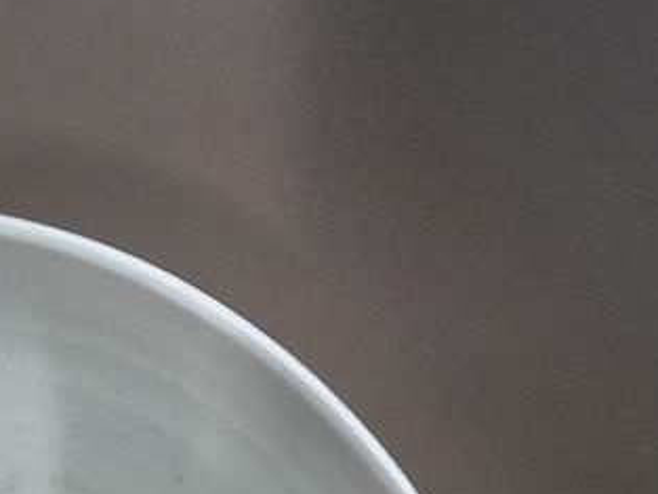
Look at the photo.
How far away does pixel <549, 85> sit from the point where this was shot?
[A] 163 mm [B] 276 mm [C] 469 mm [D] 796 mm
[A] 163 mm
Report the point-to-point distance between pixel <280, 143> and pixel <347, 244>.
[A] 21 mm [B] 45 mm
[A] 21 mm
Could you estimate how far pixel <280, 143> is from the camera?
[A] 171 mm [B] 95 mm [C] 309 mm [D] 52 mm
[A] 171 mm
